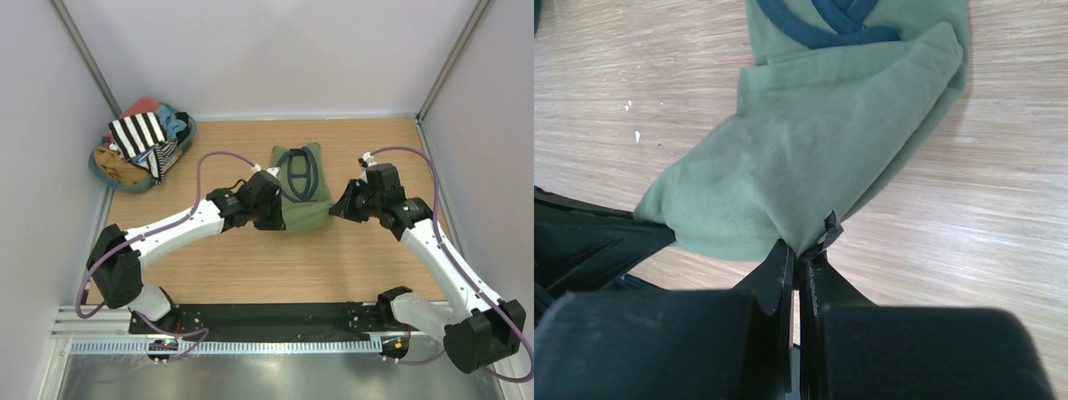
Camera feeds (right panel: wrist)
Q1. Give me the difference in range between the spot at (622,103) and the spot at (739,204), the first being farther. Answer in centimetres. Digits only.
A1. 27.3

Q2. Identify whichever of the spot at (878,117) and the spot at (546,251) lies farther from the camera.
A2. spot at (878,117)

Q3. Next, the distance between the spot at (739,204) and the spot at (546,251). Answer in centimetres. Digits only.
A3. 11.9

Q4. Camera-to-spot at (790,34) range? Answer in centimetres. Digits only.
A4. 29.7

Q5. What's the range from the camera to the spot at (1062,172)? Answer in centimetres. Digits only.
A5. 22.3

